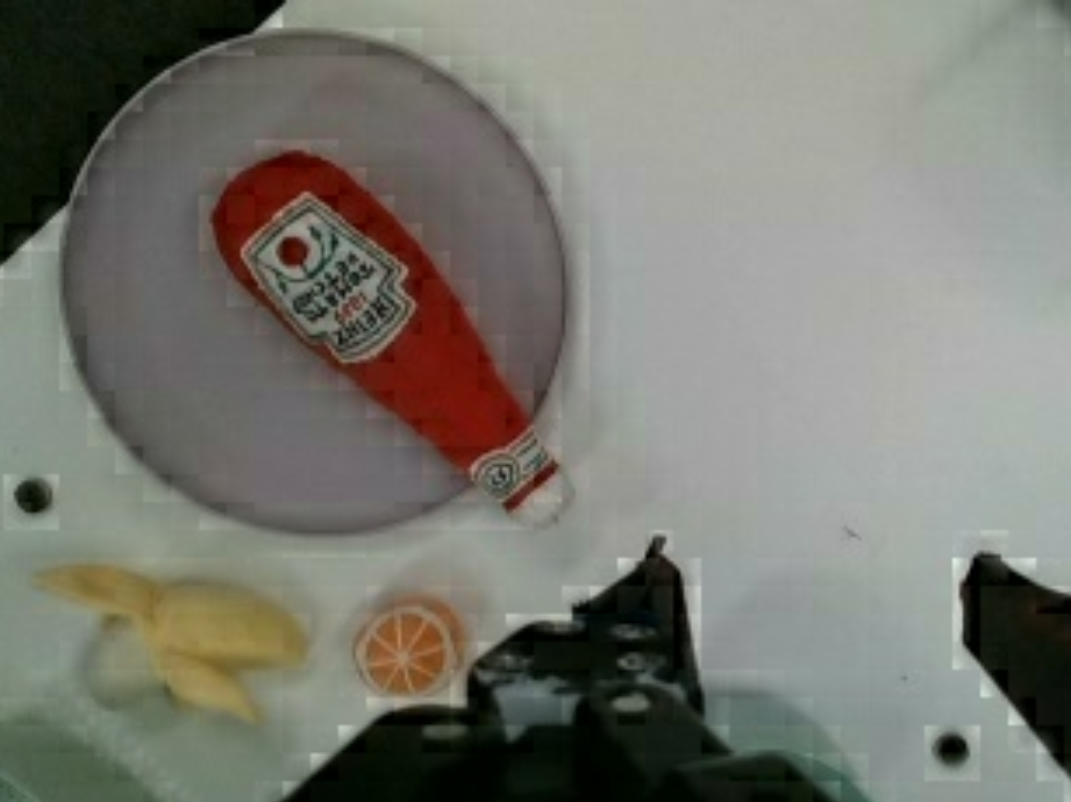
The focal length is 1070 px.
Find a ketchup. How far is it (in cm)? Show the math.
Location: (371, 343)
Edge pixels: (239, 179), (563, 476)
Size in pixels = √((563 − 239)² + (476 − 179)²) = 440 px
True size ≈ 19.8 cm
Distance = focal length × true size / size in pixels = 1070 × 19.8 / 440 = 48.1 cm
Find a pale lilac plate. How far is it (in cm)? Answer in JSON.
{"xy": [158, 381], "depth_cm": 51.5}
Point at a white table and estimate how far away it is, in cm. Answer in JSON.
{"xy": [912, 263], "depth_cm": 52.8}
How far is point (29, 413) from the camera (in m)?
0.52
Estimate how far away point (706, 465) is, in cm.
52.5
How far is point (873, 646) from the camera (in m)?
0.52
